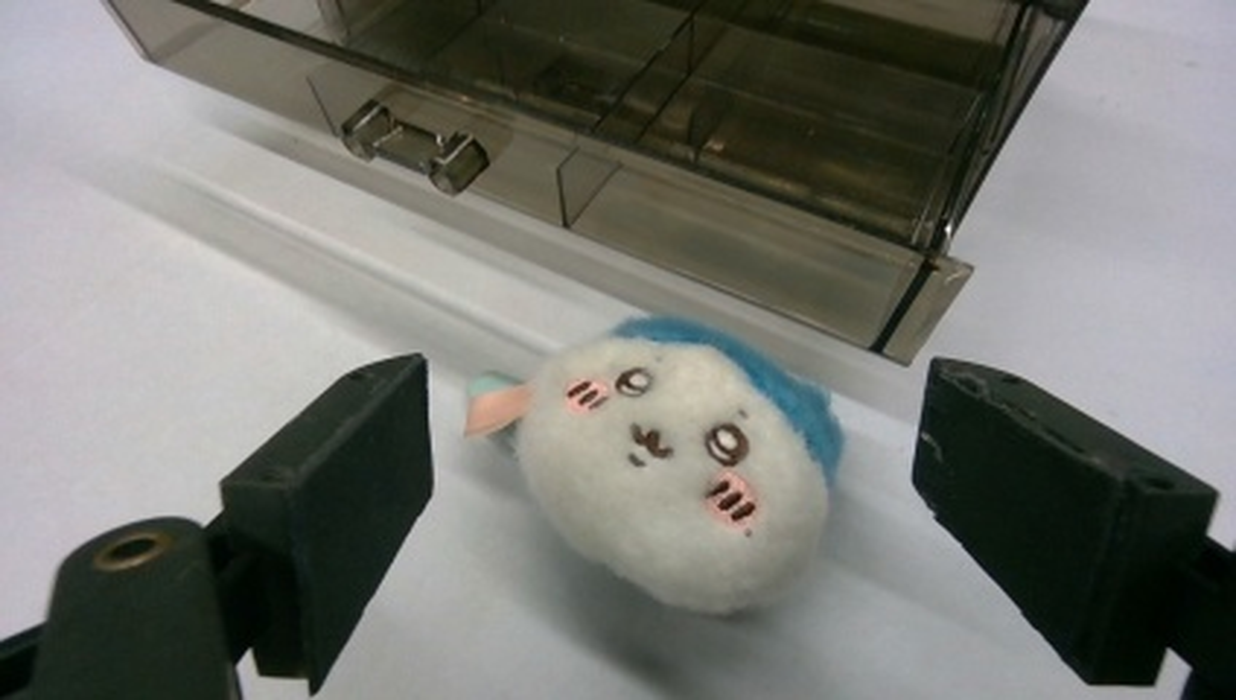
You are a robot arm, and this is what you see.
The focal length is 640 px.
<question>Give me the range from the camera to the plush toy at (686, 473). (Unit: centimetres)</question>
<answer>The depth is 10.7 cm.</answer>
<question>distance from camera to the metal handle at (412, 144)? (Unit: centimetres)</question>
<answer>Approximately 14.1 cm.</answer>
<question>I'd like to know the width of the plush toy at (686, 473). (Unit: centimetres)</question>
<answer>Just about 5.9 cm.</answer>
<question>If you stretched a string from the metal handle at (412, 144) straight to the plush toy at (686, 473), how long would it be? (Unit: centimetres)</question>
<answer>It comes to 9.4 cm.</answer>
